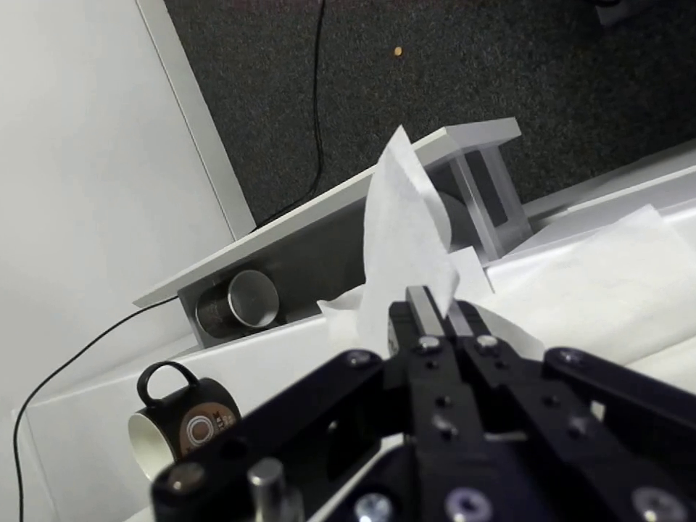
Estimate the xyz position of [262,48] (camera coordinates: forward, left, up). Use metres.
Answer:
(1.576, 0.273, 0.680)

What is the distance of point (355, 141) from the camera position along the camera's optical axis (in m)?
1.454

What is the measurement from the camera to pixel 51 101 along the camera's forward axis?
4.416 feet

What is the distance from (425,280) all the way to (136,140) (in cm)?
157.6

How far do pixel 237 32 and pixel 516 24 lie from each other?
926 millimetres

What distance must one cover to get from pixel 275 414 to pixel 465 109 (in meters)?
1.240

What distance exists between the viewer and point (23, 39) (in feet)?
4.357

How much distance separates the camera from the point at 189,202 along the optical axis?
1638 mm

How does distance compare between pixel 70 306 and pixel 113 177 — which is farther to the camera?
pixel 113 177

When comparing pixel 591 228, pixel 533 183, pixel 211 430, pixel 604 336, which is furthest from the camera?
pixel 533 183

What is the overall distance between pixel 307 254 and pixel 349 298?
0.302 m

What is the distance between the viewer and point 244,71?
65.01 inches

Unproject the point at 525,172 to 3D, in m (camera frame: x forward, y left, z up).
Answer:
(1.186, -0.418, 0.208)

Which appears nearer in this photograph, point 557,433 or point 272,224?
point 557,433

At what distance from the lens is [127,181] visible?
4.827 feet

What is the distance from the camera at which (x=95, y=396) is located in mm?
799

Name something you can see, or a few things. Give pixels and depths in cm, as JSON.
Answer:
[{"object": "thin white paper towel", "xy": [399, 224], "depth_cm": 18.7}, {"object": "open drawer", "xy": [326, 199], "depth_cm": 47.5}, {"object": "black mug", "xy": [188, 421], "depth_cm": 50.7}]

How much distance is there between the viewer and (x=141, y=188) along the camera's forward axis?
1507 mm
